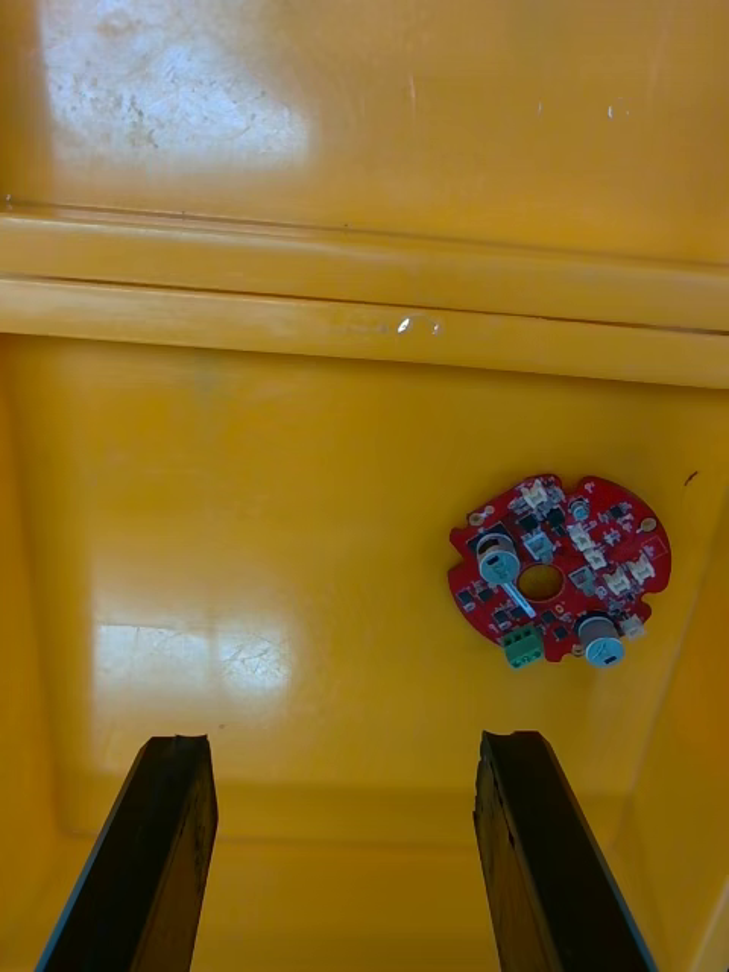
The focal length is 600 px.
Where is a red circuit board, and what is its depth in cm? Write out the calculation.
Location: (623, 552)
Opposite edges: (454, 598), (664, 531)
Apparent size = √((664 − 454)² + (598 − 531)²) = 220 px
Physical size ≈ 9.1 cm
Depth = focal length × physical size ÷ apparent size = 600 × 9.1 ÷ 220 = 24.8 cm
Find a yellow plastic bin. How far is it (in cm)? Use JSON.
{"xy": [254, 342], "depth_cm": 17.2}
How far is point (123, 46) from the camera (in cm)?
19.6
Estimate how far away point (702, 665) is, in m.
0.267
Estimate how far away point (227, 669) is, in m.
0.280
